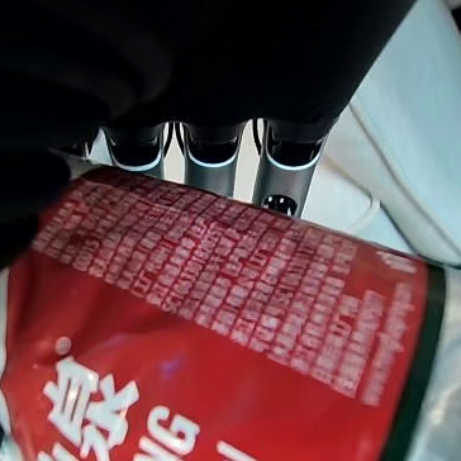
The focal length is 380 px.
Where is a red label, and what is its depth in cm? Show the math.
Position in the image: (210, 346)
Edge pixels: (6, 321), (387, 435)
Size in the image = sqrt((387 - 6)^2 + (435 - 321)^2) = 398 px
Physical size ≈ 7.4 cm
Distance from the camera = focal length * physical size / size in the image = 380 * 7.4 / 398 = 7.1 cm
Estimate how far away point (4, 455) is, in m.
0.09
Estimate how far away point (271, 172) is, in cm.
12.4
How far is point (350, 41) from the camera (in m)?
0.06
